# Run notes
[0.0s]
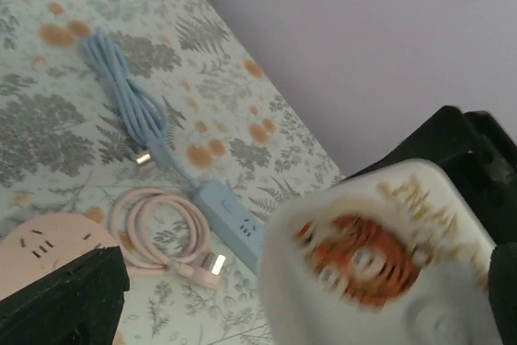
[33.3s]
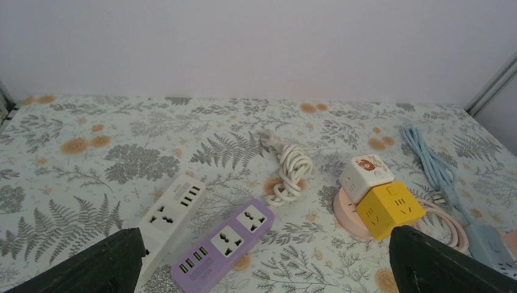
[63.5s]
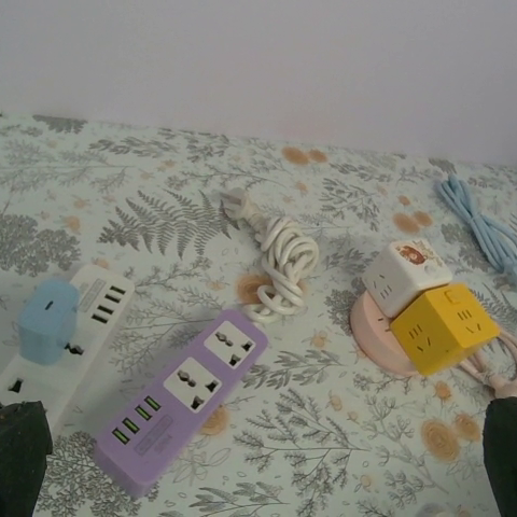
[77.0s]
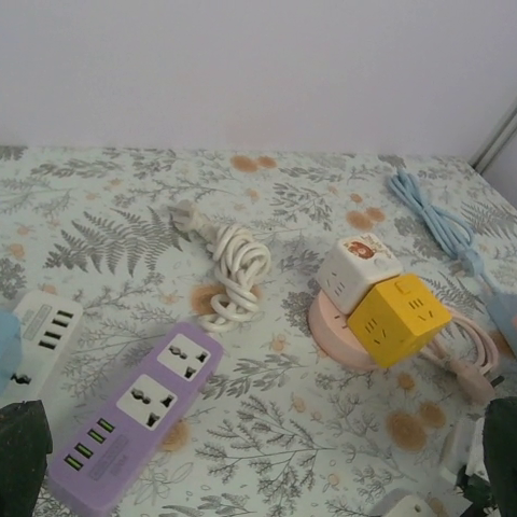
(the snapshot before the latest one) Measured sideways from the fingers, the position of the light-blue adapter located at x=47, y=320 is 13.8 centimeters to the left.
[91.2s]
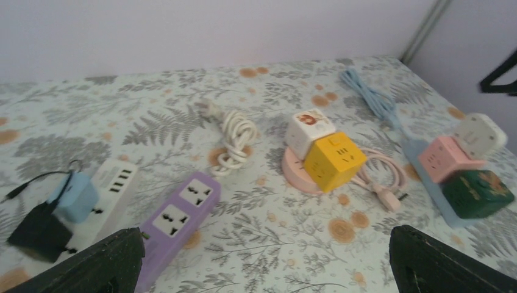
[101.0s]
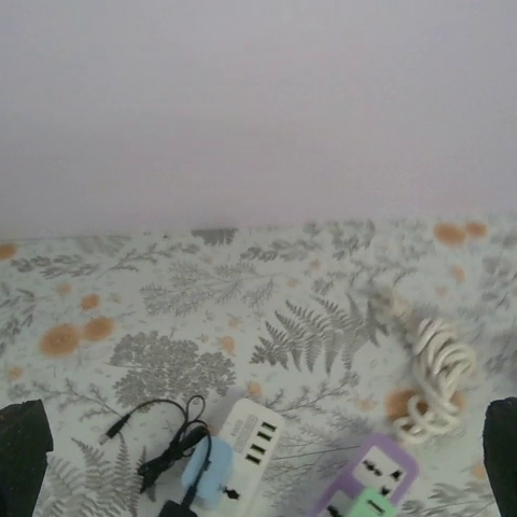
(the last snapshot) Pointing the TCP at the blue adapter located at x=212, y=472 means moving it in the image down.
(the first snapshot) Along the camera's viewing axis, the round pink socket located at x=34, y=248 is 32.4 centimeters out.
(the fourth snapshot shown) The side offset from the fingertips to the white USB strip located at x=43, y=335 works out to 16.6 centimeters to the left.
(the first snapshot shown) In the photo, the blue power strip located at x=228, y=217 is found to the left of the gripper.
